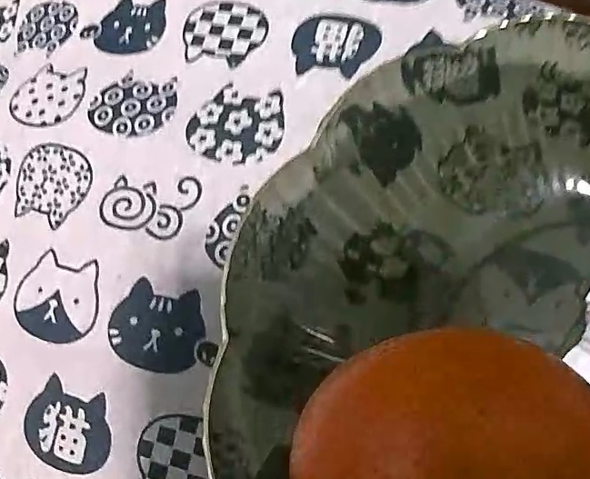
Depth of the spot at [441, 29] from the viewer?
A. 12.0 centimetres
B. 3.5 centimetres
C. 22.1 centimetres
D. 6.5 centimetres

C

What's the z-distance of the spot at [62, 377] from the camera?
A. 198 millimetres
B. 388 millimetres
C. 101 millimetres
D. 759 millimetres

A

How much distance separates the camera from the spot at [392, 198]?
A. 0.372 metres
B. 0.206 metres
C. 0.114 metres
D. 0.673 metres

B

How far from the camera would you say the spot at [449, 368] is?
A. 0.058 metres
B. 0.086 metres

B

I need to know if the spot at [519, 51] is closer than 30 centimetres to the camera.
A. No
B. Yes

B

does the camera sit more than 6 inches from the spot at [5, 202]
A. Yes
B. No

A

